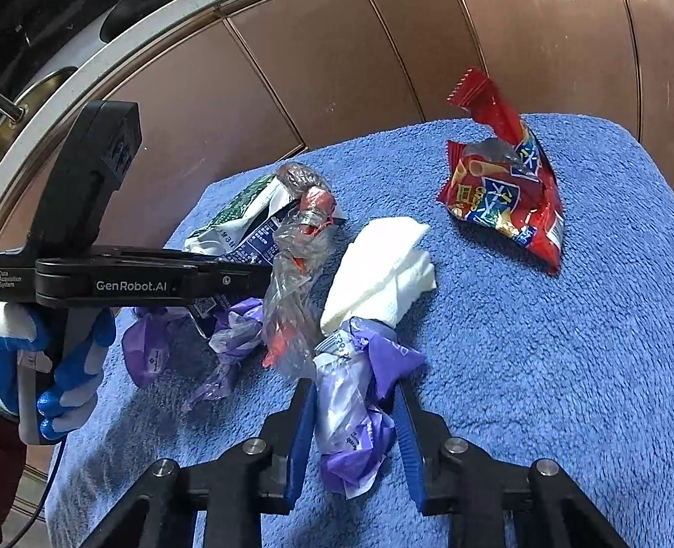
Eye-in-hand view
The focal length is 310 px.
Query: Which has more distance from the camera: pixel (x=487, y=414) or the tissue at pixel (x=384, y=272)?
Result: tissue at pixel (x=384, y=272)
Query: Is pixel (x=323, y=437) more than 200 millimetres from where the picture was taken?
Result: no
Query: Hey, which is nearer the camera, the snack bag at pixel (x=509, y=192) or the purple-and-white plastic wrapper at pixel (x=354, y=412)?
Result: purple-and-white plastic wrapper
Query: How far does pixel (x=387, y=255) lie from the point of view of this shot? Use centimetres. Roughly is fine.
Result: 14
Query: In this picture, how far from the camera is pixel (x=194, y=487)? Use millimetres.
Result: 59
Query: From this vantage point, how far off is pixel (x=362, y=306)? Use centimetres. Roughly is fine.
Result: 13
